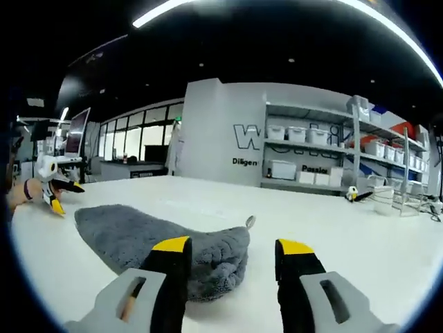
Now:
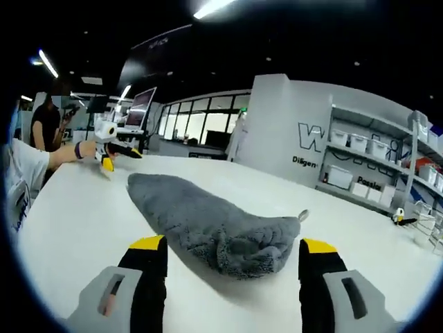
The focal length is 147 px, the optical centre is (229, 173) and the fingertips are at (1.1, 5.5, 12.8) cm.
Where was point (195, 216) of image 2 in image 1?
[144, 247]
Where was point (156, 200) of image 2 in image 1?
[105, 237]
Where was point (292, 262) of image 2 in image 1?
[252, 271]
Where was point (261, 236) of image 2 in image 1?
[210, 257]
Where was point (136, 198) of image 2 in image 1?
[86, 236]
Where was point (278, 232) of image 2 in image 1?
[227, 248]
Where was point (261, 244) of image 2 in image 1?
[213, 263]
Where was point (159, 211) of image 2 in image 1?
[110, 249]
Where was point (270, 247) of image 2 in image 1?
[222, 265]
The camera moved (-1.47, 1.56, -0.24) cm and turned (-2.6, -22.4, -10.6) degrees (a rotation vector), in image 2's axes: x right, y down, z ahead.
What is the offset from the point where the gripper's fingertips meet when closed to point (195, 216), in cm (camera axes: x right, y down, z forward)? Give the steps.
In image 1: (144, 247)
Lens distortion: too large to triangulate
Estimated depth: about 21.2 cm
Right of the camera: about -5.2 cm
Down from the camera: about 6.6 cm
From the fingertips = (right, down, depth) - fingertips = (-5.2, 6.6, 21.2) - (1.1, 5.5, 12.8) = (-6.3, 1.1, 8.4) cm
Would closing now pinch that exact spot? no
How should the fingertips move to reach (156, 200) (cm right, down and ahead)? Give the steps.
In image 1: (105, 237)
Lens distortion: too large to triangulate
Estimated depth: about 23.7 cm
Right of the camera: about -13.2 cm
Down from the camera: about 5.0 cm
From the fingertips = (right, down, depth) - fingertips = (-13.2, 5.0, 23.7) - (1.1, 5.5, 12.8) = (-14.3, -0.5, 10.9) cm
Would closing now pinch that exact spot? no
